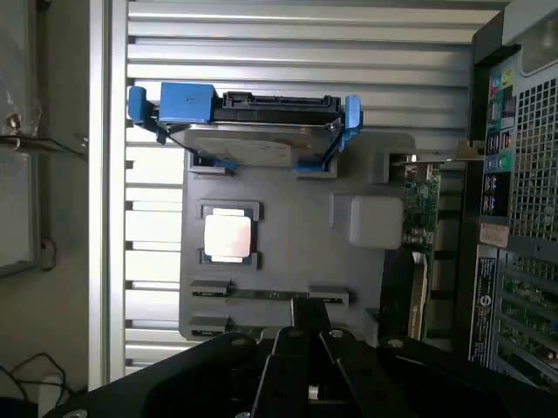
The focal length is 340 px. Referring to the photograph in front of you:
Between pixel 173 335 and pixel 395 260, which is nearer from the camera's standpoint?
pixel 395 260

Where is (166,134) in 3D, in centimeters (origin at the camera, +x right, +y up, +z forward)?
(-6.6, 4.6, 20.2)

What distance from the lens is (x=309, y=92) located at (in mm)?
329

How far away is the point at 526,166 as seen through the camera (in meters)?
0.254

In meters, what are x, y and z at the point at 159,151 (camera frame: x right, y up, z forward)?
(-0.115, 0.060, 0.334)

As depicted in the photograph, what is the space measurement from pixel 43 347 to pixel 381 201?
1.435 metres

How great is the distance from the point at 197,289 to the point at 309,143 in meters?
0.176

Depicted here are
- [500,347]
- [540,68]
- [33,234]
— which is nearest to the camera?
[540,68]

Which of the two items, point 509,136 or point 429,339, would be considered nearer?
point 509,136

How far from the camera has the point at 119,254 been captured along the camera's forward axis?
33.9 centimetres

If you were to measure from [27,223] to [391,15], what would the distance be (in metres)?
1.199

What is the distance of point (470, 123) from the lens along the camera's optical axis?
0.307 metres

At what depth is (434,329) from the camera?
332 millimetres

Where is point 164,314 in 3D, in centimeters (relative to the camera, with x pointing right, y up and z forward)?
(-11.4, -10.2, 34.1)

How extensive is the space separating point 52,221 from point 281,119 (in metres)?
1.270

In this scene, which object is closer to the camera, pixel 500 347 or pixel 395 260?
pixel 395 260

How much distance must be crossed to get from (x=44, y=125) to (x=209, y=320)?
115.6cm

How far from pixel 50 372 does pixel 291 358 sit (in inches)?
58.28

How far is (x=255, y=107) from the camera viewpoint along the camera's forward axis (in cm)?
17.6

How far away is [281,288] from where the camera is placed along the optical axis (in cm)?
32.9

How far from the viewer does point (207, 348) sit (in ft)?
0.330

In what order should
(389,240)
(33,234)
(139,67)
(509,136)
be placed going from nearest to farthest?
(389,240) → (509,136) → (139,67) → (33,234)

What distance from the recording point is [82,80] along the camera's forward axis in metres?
1.133
